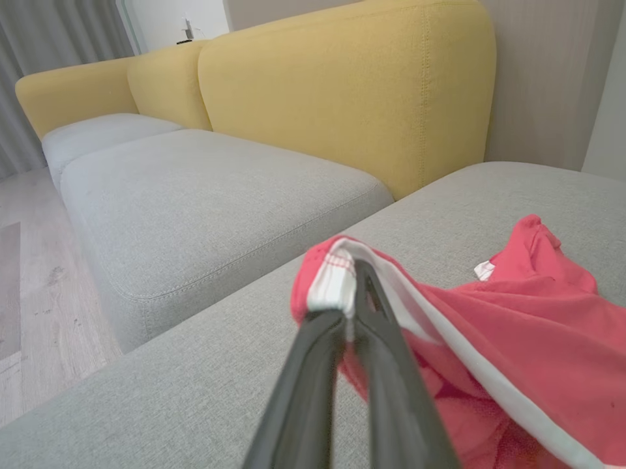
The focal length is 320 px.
Query: Less than 1.3 m from the camera: is that where pixel 88,243 is?
1. Yes 2. No
Result: 1
Query: What's the distance from my viewpoint to pixel 133,393?
1. 0.276 m 2. 1.289 m 3. 0.596 m
Result: 1
Query: Estimate how far pixel 133,393 lies from pixel 439,120 in the physical scene.
1. 5.462 m 2. 1.353 m 3. 0.674 m 4. 2.719 m
Result: 3
Query: Not the pixel distance, the real one: how far is pixel 203,263 from pixel 566,121?
1. 1.253 m 2. 0.830 m 3. 0.550 m
Result: 2
